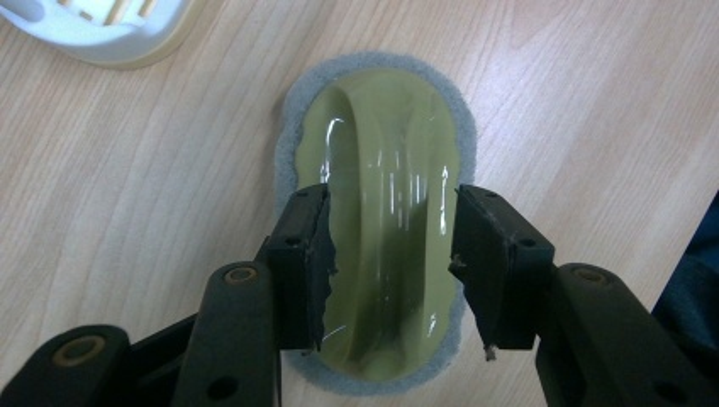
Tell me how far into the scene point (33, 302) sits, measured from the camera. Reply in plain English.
It's 15.7 centimetres away.
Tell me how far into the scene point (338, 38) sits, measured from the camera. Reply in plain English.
It's 16.0 centimetres away.
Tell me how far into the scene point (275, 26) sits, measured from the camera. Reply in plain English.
It's 15.7 centimetres away.
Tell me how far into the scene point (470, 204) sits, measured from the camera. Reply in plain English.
It's 9.4 centimetres away.
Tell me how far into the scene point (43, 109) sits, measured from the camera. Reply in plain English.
It's 15.3 centimetres away.
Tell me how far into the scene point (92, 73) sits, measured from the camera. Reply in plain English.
It's 15.3 centimetres away.
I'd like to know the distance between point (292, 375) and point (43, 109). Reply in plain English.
Somewhere around 15.6 centimetres.
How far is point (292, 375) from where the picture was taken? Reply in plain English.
Around 16.5 centimetres.
